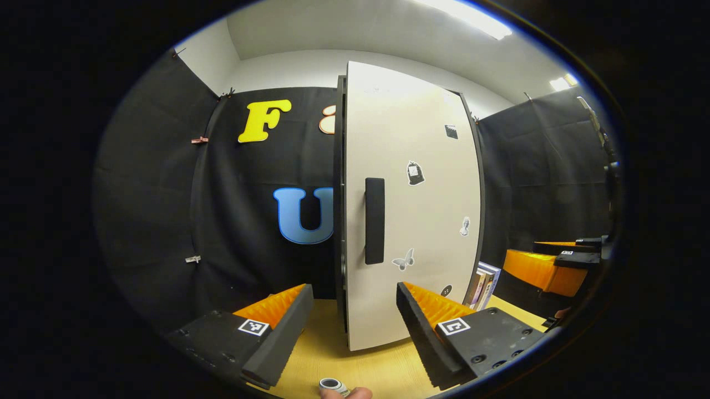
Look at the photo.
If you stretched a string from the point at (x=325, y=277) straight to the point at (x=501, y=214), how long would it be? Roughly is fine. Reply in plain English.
It's about 129 cm.
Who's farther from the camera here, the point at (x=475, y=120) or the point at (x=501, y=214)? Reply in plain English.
the point at (x=475, y=120)
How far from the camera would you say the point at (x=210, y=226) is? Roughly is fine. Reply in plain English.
Close to 72 cm.
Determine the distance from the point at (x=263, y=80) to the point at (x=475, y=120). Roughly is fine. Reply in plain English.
Best guess: 173 cm.
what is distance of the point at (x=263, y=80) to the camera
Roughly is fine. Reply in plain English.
About 83 cm from the camera.
